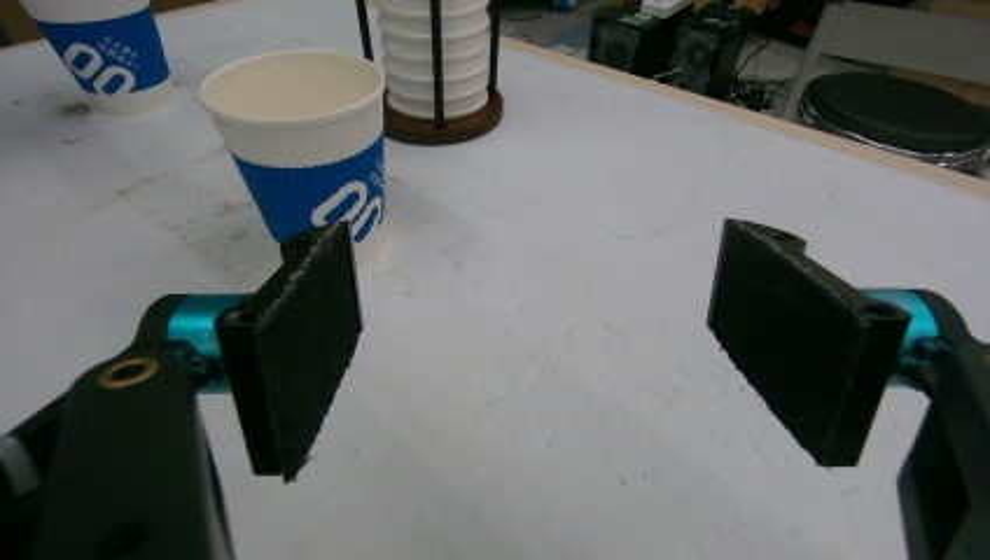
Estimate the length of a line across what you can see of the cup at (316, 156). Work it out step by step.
Real size ≈ 6.4 cm
Endpoints: (232, 156), (381, 156)
Size in the image = 381 - 232 = 149 px
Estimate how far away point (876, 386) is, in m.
0.071
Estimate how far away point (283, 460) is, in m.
0.075
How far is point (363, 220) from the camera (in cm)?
25.4
